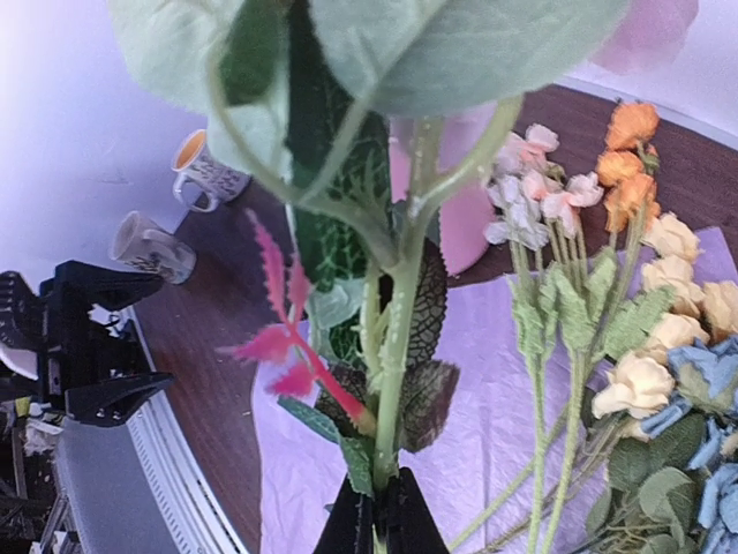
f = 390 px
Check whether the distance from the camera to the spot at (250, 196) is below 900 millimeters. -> yes
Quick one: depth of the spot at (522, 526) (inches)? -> 10.5 inches
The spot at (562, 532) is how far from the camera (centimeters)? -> 24.9 centimeters
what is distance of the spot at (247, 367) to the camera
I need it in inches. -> 19.3 inches
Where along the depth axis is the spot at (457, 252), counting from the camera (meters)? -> 0.359 meters
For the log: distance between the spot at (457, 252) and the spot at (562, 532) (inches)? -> 10.6 inches
